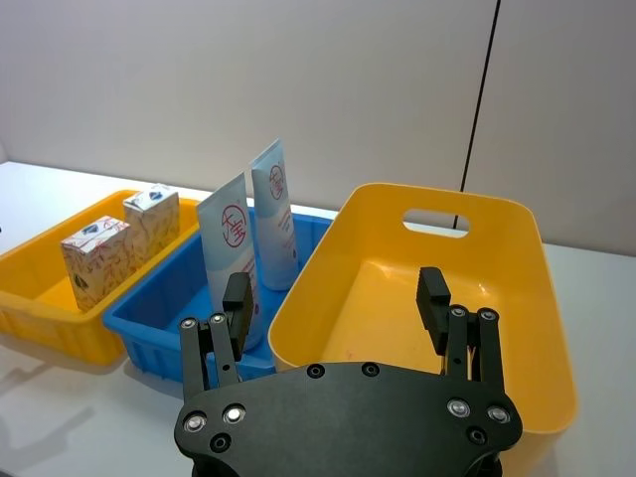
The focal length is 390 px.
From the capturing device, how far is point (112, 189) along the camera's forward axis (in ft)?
2.396

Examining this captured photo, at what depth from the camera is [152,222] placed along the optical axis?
45.8cm

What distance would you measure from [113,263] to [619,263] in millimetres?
628

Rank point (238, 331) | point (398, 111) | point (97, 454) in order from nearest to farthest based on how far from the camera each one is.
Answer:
point (238, 331) → point (97, 454) → point (398, 111)

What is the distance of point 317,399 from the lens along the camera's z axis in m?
0.114

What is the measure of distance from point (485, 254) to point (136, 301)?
1.189 feet

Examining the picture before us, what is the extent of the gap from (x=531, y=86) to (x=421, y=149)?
0.524 ft

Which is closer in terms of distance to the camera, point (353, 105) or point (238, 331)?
point (238, 331)

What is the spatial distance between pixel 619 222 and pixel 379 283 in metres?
0.372

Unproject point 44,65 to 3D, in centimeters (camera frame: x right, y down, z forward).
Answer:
(-49.8, -31.0, 69.9)

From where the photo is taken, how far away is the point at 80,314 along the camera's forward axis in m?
0.341

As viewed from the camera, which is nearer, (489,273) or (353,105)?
(489,273)

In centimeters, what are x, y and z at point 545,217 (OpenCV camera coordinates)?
(33.8, -2.9, 58.2)

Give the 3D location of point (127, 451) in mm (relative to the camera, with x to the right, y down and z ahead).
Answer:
(-153, 171, 308)

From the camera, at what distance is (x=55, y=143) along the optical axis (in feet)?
2.589

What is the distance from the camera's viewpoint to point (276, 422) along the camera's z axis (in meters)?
0.109

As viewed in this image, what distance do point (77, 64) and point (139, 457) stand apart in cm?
66.9

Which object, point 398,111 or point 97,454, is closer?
point 97,454

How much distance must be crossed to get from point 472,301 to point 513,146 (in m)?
0.245

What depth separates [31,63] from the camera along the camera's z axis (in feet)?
2.309

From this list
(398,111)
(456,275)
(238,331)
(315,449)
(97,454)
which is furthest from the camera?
(398,111)

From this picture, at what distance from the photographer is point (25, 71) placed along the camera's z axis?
0.717m

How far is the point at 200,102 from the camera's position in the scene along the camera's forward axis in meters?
0.647
